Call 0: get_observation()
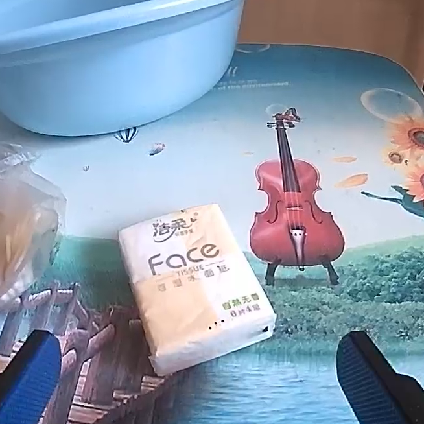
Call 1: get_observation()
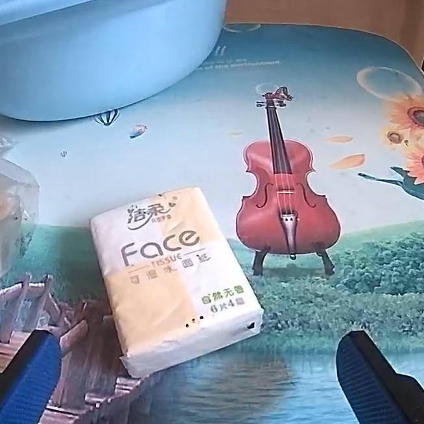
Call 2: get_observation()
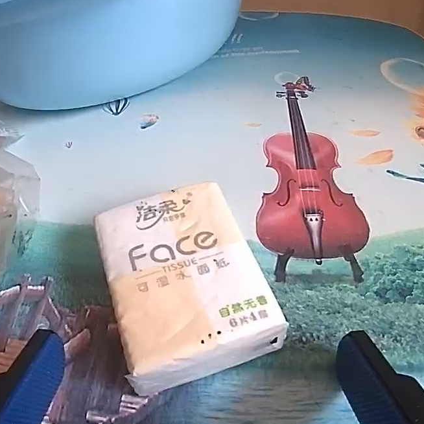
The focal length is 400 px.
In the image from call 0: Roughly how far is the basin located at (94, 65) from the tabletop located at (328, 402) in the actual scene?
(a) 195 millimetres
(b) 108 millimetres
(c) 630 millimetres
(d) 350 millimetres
a
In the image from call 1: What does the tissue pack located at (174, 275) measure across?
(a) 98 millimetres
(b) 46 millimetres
b
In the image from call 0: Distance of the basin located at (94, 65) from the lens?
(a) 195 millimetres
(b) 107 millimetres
a
